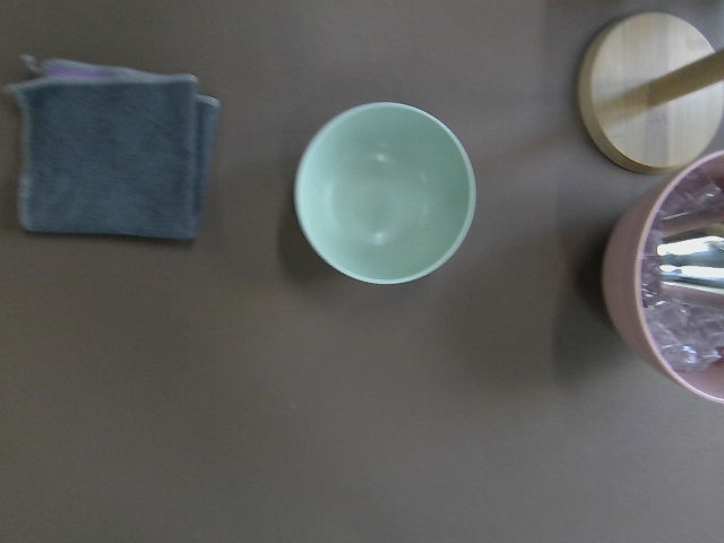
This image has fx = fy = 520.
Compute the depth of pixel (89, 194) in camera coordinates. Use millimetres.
392 millimetres
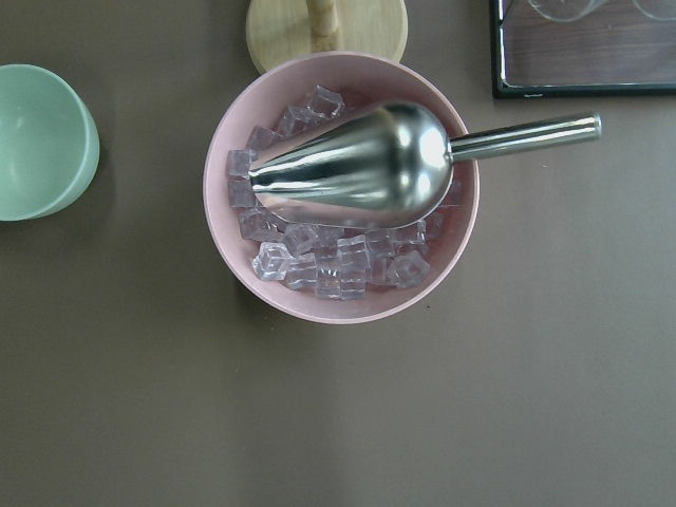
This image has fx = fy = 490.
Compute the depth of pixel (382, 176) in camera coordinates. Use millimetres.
341 millimetres
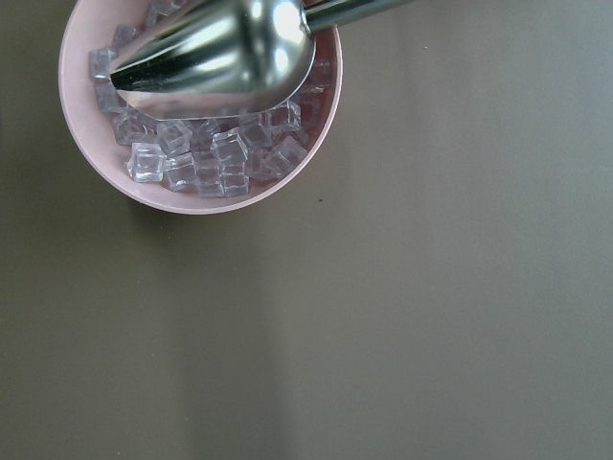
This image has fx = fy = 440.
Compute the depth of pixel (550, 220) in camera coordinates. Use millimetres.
389 millimetres
